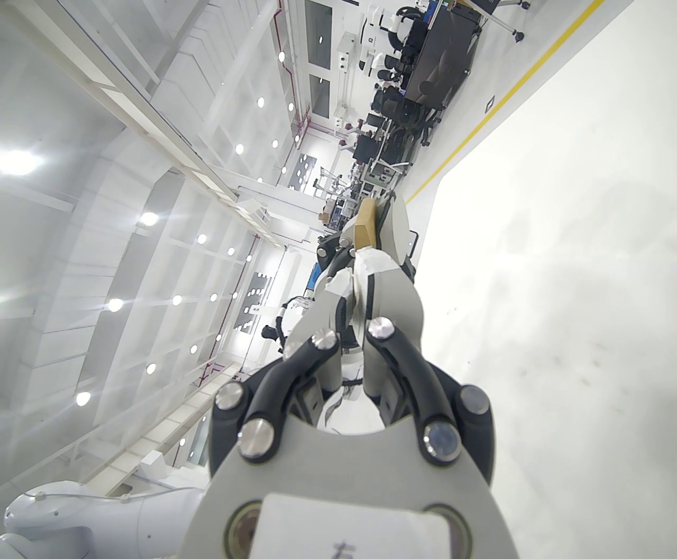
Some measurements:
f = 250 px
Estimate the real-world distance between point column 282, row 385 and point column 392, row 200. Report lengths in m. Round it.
Roughly 0.18 m
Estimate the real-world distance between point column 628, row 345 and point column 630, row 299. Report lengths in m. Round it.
Roughly 0.04 m
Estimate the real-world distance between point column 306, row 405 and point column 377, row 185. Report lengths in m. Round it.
Roughly 6.57 m
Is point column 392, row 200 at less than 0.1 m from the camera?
Nope
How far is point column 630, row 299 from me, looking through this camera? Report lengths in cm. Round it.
Roughly 18 cm
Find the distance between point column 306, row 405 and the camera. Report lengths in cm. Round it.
Roughly 9 cm
